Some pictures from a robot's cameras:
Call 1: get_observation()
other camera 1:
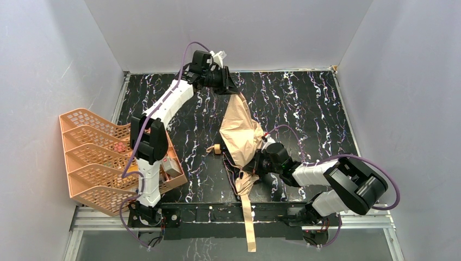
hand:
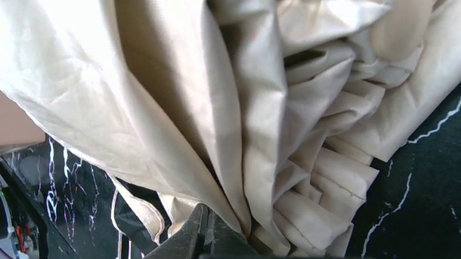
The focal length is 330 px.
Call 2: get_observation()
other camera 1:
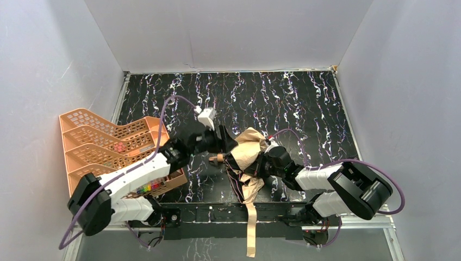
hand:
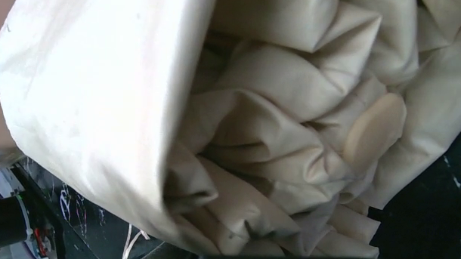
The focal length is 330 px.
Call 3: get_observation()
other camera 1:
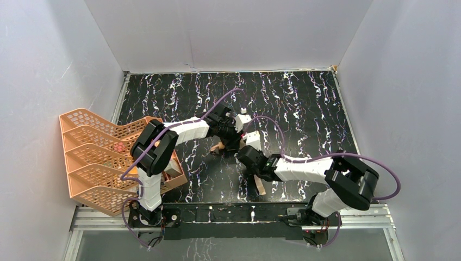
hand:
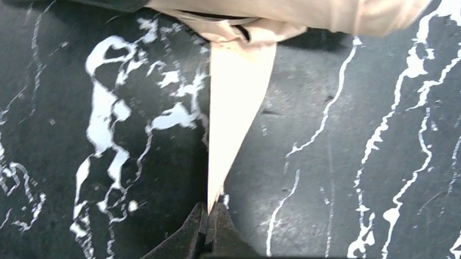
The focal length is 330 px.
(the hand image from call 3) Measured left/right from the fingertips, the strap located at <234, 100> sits 1.2 centimeters right.
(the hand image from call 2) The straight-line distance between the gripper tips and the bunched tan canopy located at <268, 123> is 8.4 centimeters.
